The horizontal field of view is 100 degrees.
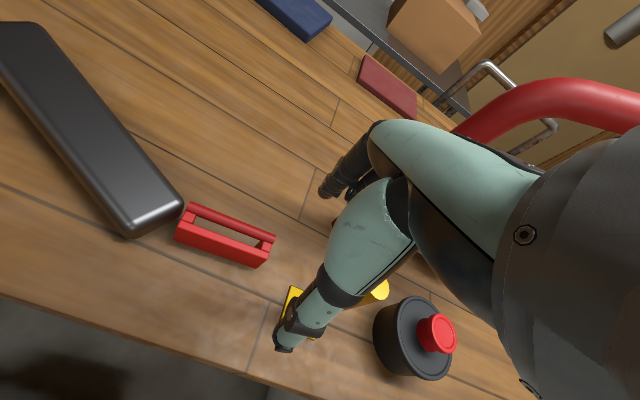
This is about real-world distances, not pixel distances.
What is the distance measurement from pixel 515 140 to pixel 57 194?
3158mm

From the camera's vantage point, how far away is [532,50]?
2.000 meters

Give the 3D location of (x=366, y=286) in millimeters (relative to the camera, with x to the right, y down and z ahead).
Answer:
(18, 33, 102)

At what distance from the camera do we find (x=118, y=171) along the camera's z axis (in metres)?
0.296

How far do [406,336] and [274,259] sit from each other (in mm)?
210

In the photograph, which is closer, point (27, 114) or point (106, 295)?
point (106, 295)

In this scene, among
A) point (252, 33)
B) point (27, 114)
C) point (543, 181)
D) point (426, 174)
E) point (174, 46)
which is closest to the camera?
point (543, 181)

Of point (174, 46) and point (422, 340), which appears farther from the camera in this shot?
point (174, 46)

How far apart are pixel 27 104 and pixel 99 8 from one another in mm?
259

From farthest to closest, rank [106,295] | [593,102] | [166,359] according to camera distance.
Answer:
[166,359] → [106,295] → [593,102]

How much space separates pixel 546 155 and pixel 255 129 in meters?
3.134

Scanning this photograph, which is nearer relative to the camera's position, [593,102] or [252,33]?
[593,102]

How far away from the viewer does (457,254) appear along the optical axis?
0.063 m

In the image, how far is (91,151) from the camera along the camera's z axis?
0.292 metres

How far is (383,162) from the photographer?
106 millimetres

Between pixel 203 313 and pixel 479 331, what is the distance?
1.714 feet

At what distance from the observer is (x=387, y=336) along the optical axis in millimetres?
380

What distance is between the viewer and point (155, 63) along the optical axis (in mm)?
440

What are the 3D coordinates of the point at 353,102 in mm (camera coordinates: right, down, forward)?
(88, -255, 706)

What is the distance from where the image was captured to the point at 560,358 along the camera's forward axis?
0.126 feet

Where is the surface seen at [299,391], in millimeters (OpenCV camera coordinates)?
(-25, 229, 323)

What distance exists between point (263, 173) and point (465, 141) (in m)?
0.387

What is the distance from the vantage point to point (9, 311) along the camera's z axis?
0.755m
